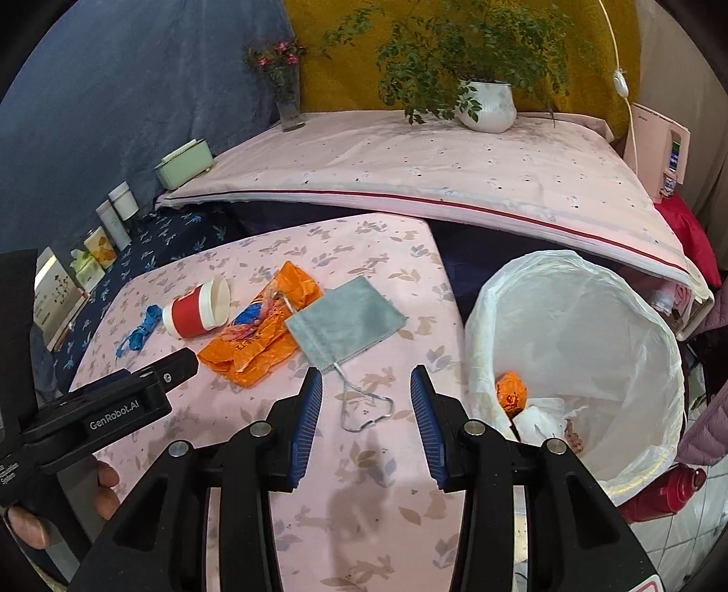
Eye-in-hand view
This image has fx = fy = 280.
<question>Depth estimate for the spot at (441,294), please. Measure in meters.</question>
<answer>The spot at (441,294) sits about 0.283 m away.</answer>
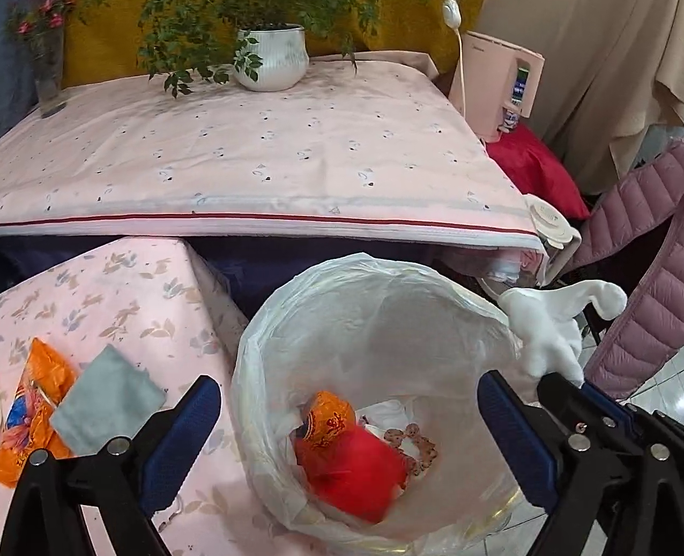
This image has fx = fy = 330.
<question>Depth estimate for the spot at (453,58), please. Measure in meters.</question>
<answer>The spot at (453,58) sits about 0.681 m away.</answer>
